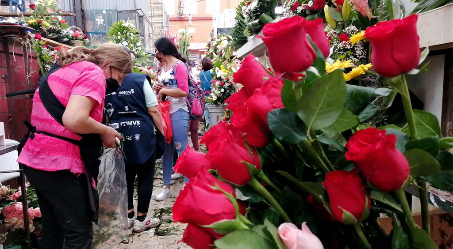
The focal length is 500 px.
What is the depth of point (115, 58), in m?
3.693
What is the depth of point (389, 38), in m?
1.901
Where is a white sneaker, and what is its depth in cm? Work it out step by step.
Pixel: (145, 224)
Endpoints: (132, 229), (159, 220)
Apparent span = sqrt((159 - 132)^2 + (229 - 220)^2) = 28 px
Physical span: about 26.6 cm
Depth = focal length * physical span / apparent span = 500 * 26.6 / 28 = 475.0 cm
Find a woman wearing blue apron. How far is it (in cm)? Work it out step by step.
Pixel: (137, 140)
Endpoints: (131, 74), (143, 230)
Apparent span = sqrt((143 - 131)^2 + (230 - 74)^2) = 156 px
Physical span: about 133.7 cm
Depth = focal length * physical span / apparent span = 500 * 133.7 / 156 = 428.5 cm
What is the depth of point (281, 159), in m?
2.046
